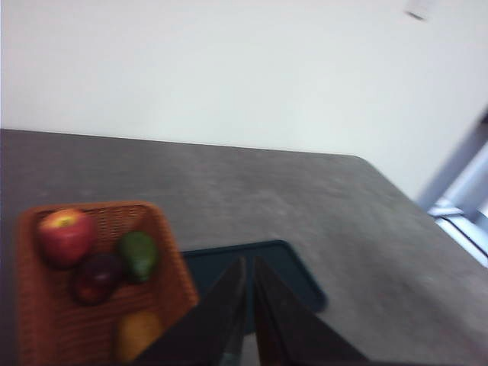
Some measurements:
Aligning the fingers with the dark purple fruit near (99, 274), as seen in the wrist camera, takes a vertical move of 18.5 cm down.
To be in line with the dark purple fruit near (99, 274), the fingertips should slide 18.6 cm left.
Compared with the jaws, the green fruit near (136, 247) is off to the left.
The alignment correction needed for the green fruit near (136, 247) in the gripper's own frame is 16.0 cm left and 18.3 cm down.
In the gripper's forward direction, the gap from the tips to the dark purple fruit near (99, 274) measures 25.7 cm.
